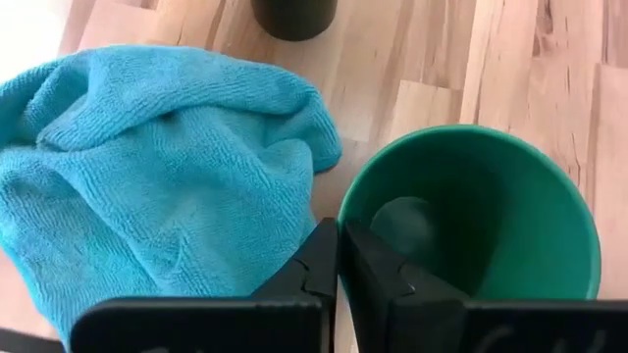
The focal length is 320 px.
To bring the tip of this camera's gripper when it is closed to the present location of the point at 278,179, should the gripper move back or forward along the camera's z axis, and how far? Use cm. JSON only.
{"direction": "forward", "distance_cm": 4.5}

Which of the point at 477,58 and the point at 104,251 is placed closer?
the point at 104,251

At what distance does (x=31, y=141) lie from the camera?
0.643 ft

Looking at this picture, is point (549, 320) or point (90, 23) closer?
point (549, 320)

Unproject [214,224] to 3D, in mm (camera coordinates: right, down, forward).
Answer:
(-49, 22, 154)

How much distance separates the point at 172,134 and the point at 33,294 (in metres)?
0.136

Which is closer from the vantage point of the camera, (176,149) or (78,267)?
(176,149)

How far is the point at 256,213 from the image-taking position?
155 mm

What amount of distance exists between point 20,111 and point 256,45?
0.496 ft

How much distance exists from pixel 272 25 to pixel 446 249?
17.4 cm

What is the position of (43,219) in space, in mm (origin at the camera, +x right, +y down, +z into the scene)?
(-161, 24, 186)

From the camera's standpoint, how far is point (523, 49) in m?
0.224

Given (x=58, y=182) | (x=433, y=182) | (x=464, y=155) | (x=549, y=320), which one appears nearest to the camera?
(x=549, y=320)

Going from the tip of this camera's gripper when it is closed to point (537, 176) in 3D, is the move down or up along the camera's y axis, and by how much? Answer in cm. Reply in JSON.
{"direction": "up", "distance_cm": 2.0}

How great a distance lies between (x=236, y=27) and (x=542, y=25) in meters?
0.220

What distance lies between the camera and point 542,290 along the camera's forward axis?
107 mm

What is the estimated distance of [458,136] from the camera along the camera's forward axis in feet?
0.365

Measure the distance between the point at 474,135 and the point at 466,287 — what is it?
74 mm

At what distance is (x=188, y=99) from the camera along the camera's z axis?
16.0 centimetres

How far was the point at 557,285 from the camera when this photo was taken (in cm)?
10.1

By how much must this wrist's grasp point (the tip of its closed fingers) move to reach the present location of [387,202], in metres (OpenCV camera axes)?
(0.026, -0.007, 0.053)

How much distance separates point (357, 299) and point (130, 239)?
4.77 inches

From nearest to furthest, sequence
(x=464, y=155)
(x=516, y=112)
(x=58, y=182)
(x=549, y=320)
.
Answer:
(x=549, y=320) → (x=464, y=155) → (x=58, y=182) → (x=516, y=112)

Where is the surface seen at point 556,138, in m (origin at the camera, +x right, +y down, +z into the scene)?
(0.164, -0.028, 0.215)

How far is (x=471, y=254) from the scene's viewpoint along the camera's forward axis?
146 millimetres

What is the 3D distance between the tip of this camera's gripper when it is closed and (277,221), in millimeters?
54

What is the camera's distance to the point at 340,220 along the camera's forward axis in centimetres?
10.1
